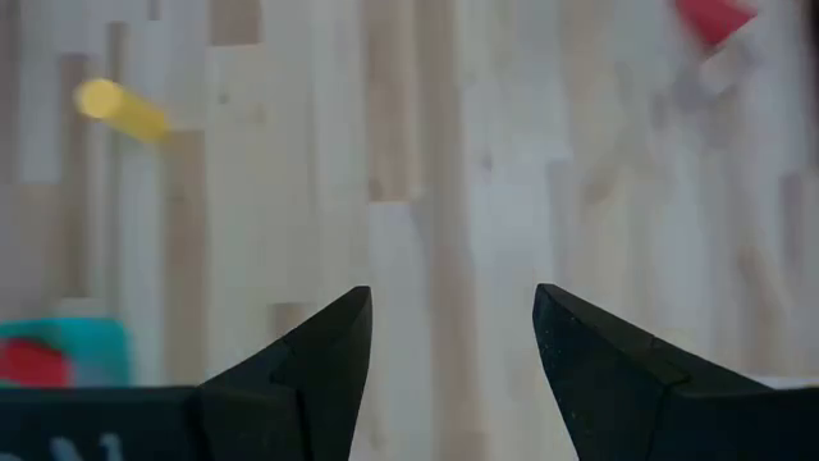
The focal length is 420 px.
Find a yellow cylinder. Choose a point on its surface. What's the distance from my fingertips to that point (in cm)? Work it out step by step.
Where the fingertips would meet: pixel (452, 306), depth ≈ 10.9 cm
Yellow cylinder: pixel (106, 101), depth ≈ 29.4 cm
Ahead = object depth − fingertip depth = 29.4 − 10.9 = 18.5 cm
Right of the fingertips ≈ -22.9 cm
Down from the fingertips ≈ -11.4 cm
Straight-line distance = √(ahead² + right² + down²) = √(18.5² + (-22.9)² + (-11.4)²) = 31.6 cm
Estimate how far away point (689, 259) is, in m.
0.352
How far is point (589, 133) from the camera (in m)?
0.360
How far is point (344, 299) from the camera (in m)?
0.097
